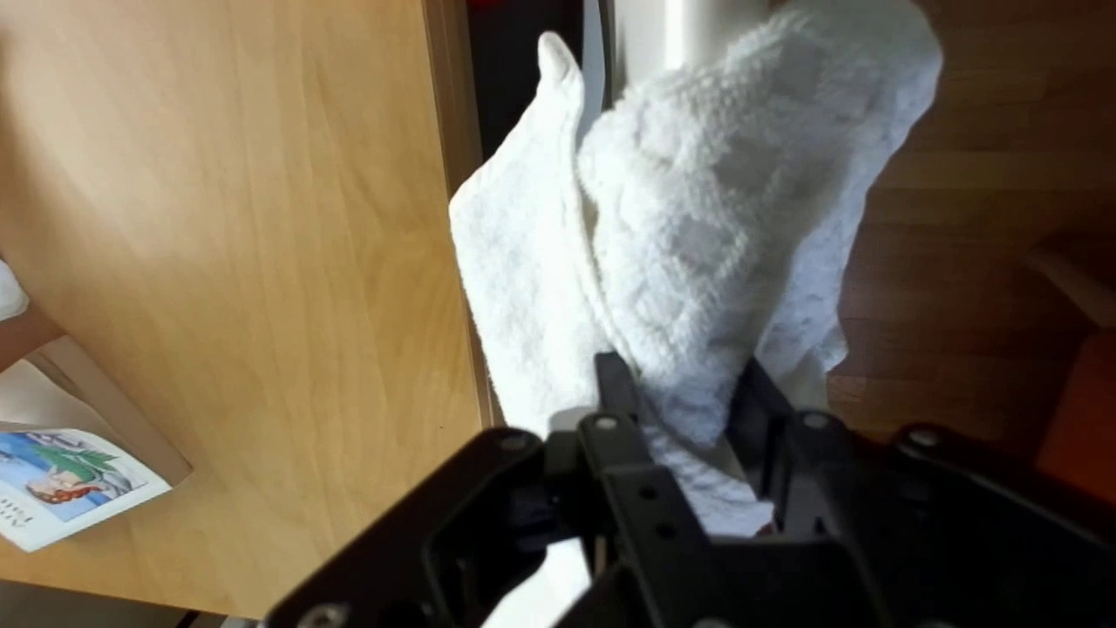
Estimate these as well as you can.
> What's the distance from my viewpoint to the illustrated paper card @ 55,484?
Estimated at 484 mm.
